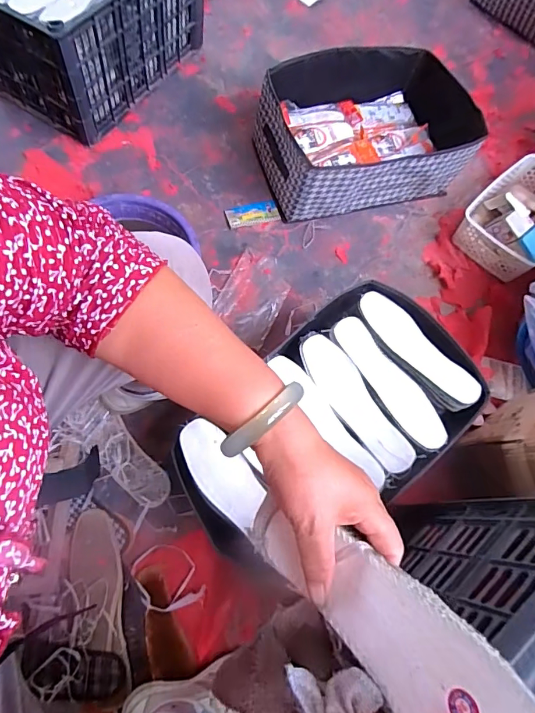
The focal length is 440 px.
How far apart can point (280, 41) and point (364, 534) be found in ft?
4.496

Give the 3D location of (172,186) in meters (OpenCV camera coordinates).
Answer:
(-0.232, -0.409, 1.001)

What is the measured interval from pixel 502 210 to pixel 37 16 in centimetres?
107.8

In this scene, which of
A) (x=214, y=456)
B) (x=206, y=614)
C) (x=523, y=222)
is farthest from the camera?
(x=523, y=222)

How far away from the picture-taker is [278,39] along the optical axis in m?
1.213

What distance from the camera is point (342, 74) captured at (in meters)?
0.984

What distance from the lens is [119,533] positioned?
0.730 m

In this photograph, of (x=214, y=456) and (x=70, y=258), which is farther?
(x=214, y=456)

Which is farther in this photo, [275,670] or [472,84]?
[472,84]

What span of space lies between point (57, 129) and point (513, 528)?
47.09 inches

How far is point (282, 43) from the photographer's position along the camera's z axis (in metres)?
1.222

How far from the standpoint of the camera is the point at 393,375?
73.0 cm

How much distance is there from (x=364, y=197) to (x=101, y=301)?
810 mm

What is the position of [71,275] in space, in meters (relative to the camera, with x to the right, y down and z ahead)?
(-0.139, -0.058, 0.292)

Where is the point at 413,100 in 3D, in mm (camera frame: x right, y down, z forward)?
(360, -643, 1085)

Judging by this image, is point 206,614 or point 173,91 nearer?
point 206,614

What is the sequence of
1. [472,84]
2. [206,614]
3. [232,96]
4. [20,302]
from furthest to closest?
[472,84] → [232,96] → [206,614] → [20,302]

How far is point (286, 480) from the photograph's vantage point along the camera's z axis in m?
0.294

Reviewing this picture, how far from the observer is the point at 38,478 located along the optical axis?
0.291 meters

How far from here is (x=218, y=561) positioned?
0.747 metres

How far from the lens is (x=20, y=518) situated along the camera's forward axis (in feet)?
0.888

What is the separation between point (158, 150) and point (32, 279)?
922 millimetres

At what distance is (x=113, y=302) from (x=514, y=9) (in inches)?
65.73
